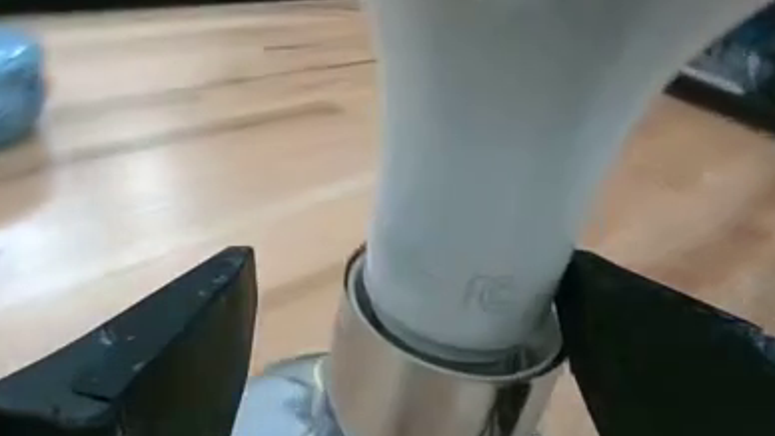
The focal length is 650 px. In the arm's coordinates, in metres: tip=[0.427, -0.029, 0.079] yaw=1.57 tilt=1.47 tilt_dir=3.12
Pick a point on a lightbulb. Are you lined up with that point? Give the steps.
Lightbulb: at (528, 41)
Spot straight below the gripper: below the picture
Offset right in the picture ≈ 0.001 m
Offset up in the picture ≈ -0.025 m (measured parallel to the ground, though from here the point appears above the landing spot)
Picture right, in the arm's axes = (cos(yaw), sin(yaw)) = (cos(1.57), sin(1.57)) = (0.001, 1.000)
Picture up, in the arm's axes = (-sin(yaw), cos(yaw)) = (-1.000, 0.001)
Move = offset right × picture right + offset up × picture up = 0.001 × (0.001, 1.000) + (-0.025) × (-1.000, 0.001) = (0.025, 0.001) m
Goal = tip + move = (0.427, -0.029) + (0.025, 0.001) = (0.452, -0.028) m
Length of the move = √(0.025² + 0.001²) = 0.025 m
Lined up (within 0.02 m)? 0.025 ≥ 0.02, so no
